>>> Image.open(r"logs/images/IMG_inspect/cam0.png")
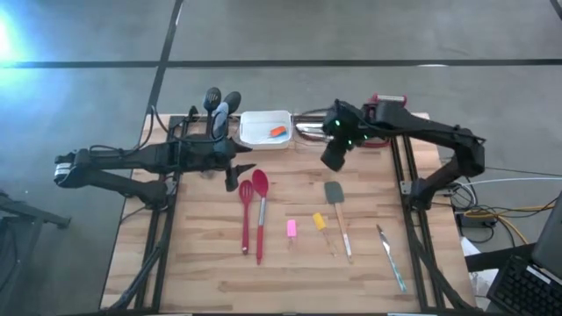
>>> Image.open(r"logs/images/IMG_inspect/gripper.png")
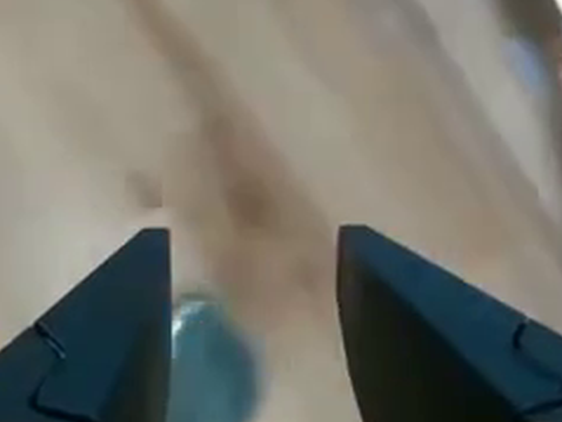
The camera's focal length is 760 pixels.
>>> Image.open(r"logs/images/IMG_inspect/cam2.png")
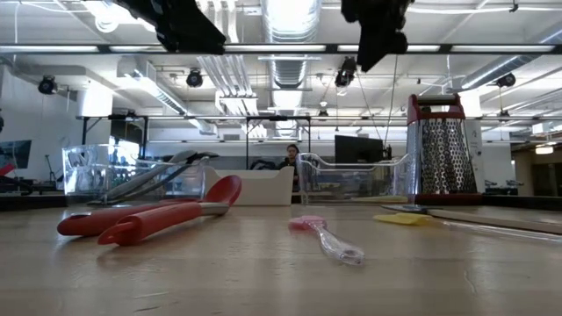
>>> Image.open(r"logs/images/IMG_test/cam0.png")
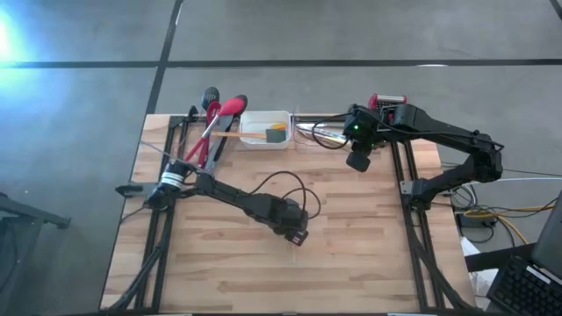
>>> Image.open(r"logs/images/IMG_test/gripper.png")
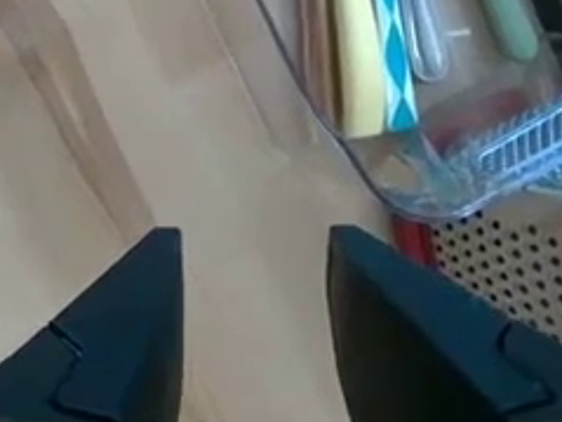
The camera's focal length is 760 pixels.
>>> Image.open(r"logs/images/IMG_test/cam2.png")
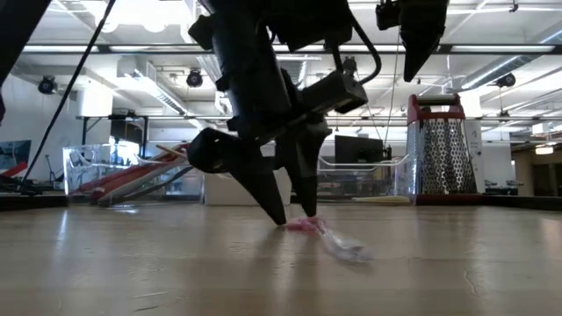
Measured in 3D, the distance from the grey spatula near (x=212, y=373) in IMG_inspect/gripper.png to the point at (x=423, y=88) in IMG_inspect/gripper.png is 0.159 m.
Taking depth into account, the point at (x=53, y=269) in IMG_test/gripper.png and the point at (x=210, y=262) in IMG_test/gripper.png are 0.069 m apart.
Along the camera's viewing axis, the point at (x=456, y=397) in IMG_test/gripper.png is 0.071 m out.
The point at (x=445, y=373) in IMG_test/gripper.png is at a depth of 0.073 m.
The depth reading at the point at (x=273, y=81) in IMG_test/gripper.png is 0.347 m.
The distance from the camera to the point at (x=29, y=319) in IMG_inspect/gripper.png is 0.341 m.
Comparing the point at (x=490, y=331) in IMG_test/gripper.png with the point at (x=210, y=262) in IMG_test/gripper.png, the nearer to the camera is the point at (x=490, y=331) in IMG_test/gripper.png.
